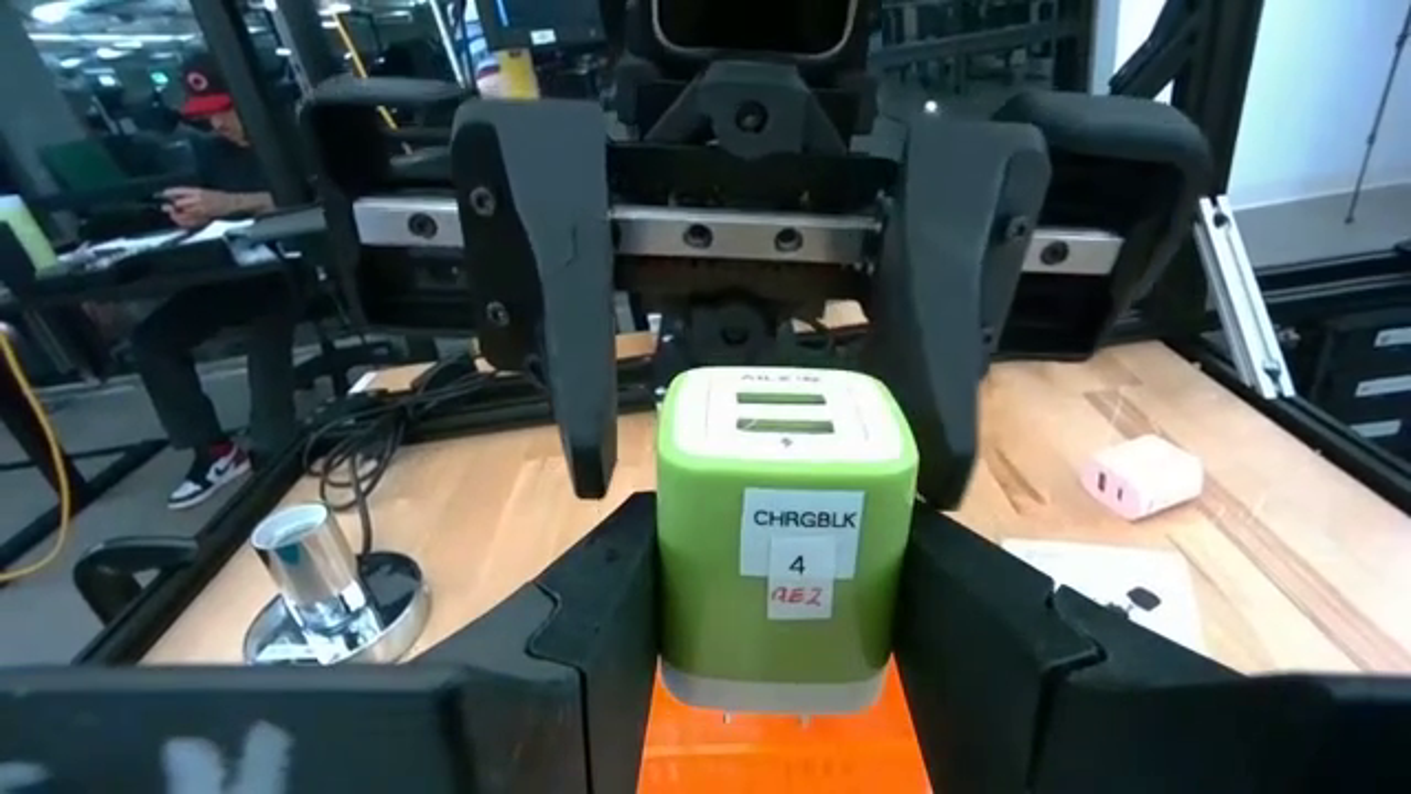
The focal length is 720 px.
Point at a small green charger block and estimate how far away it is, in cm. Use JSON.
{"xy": [785, 444], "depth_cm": 8.9}
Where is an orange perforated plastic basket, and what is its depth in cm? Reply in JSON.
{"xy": [752, 753], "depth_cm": 24.8}
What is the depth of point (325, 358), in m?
2.701
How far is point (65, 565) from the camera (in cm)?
203.4
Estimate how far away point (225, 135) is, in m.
2.327
